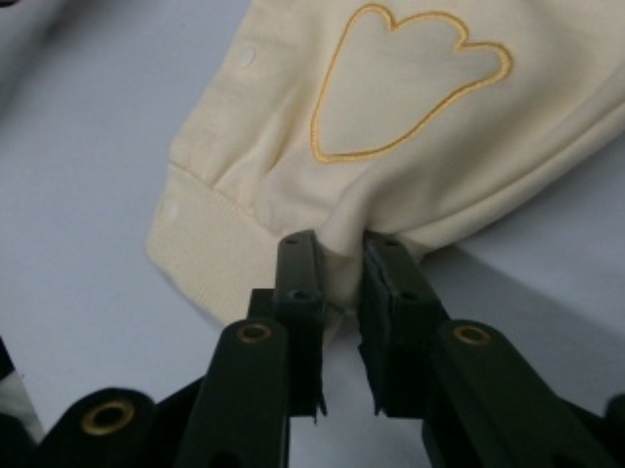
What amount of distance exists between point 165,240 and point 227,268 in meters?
0.042

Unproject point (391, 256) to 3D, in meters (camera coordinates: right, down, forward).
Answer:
(0.016, 0.005, 0.086)

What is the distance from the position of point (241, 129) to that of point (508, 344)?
115mm

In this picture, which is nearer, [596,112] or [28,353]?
[596,112]

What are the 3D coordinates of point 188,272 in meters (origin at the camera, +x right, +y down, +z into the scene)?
(-0.043, 0.013, 0.145)

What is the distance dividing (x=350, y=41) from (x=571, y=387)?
0.366 ft

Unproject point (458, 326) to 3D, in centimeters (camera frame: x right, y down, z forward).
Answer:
(2.3, 1.5, 7.0)

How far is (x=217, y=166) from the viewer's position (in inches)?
5.89

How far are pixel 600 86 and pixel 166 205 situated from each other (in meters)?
0.137

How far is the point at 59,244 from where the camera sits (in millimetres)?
199

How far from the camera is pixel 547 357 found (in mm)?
102

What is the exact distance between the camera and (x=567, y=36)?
9.5 cm

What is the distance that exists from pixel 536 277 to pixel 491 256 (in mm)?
12

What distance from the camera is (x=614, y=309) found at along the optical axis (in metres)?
0.099

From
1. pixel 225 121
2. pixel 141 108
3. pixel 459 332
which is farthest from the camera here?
pixel 141 108

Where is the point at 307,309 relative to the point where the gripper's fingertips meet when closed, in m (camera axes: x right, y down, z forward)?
(-0.005, 0.006, -0.040)

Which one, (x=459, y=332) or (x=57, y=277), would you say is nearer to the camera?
(x=459, y=332)

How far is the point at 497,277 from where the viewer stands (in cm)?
11.1

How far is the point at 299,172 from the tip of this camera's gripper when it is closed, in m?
0.027

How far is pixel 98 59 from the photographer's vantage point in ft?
0.785

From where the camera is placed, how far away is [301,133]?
0.137 meters

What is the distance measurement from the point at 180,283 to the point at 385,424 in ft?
0.271

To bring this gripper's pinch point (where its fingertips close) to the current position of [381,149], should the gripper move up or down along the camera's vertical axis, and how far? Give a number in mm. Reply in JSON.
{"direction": "up", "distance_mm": 27}

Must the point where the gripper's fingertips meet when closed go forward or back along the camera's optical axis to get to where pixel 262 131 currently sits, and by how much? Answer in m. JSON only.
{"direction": "forward", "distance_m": 0.033}

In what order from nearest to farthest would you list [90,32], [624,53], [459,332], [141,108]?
1. [459,332]
2. [624,53]
3. [141,108]
4. [90,32]

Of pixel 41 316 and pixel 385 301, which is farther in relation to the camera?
pixel 41 316

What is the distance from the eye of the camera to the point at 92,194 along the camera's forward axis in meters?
0.201
